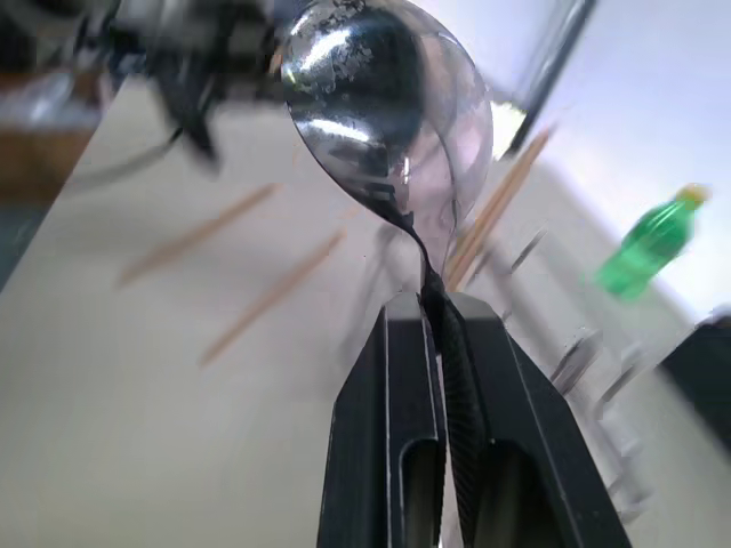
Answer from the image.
Find the distance between the point at (424, 230) and the camera. I need it in cm. Answer in JSON.
=> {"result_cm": 10.1}
the depth at the point at (327, 505)? I need it in cm. Answer in JSON.
=> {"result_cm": 5.7}
Given the point at (39, 258) and the point at (340, 410), return the one closer to the camera. Answer in JSON.
=> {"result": "point at (340, 410)"}
Estimate how far from the lens the point at (425, 371) is. I need it in cm. Answer in JSON.
=> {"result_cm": 6.7}
I need to know: is the point at (472, 345) nearer the camera than the point at (668, 251) is? Answer in JSON.
=> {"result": true}
dist the point at (424, 230) to the point at (472, 345)? I need it in cm. Answer in JSON.
=> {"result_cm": 3.6}
what is distance between the point at (425, 371) and the point at (668, 251)
I need it in cm. Answer in JSON.
=> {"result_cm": 65.5}
